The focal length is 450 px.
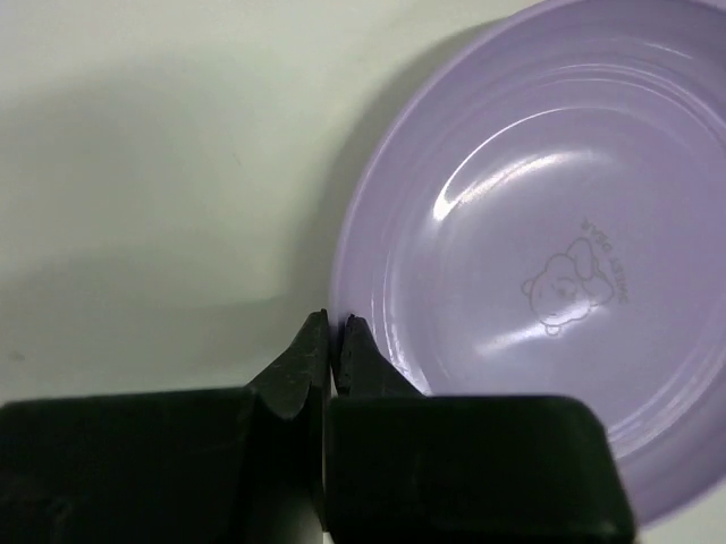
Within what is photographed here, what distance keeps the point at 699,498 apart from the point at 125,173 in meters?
0.249

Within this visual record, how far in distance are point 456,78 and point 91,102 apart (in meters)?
0.112

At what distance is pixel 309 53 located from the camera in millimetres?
140

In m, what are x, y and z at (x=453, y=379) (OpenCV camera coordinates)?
(0.031, 0.039, 0.160)

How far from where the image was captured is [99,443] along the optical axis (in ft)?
0.106

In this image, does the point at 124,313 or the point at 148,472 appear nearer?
the point at 148,472

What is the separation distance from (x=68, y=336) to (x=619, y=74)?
205 mm

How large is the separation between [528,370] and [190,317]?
123mm

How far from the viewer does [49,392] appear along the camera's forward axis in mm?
150

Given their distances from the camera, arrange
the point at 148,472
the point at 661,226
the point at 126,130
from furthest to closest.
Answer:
the point at 661,226
the point at 126,130
the point at 148,472

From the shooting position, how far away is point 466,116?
0.474 ft

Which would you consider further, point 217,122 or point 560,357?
point 560,357

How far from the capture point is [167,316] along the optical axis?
151 mm

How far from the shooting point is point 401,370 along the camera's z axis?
0.514 feet

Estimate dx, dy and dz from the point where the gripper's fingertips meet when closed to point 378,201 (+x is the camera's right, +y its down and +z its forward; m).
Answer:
(0.010, -0.042, -0.003)

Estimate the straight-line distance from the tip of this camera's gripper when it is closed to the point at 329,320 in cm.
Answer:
0.7

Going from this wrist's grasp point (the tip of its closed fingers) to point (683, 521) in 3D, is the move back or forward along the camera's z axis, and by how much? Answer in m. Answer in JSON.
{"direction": "forward", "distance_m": 0.059}

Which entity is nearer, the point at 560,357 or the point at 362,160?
the point at 362,160

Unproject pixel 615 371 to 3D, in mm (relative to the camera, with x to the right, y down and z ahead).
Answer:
(97, 38, 172)

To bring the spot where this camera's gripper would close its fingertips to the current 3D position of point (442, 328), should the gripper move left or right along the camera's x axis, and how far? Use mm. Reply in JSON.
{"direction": "right", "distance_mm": 34}

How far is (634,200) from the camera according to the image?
157 millimetres

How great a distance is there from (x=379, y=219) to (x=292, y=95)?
4.8 centimetres

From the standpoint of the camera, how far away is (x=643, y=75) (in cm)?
14.9

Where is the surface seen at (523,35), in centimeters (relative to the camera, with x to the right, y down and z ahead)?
(4.9, -7.4, 13.7)

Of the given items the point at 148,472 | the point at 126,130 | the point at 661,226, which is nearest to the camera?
the point at 148,472

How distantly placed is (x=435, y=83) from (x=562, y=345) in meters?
0.104

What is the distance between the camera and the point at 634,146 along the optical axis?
153 millimetres
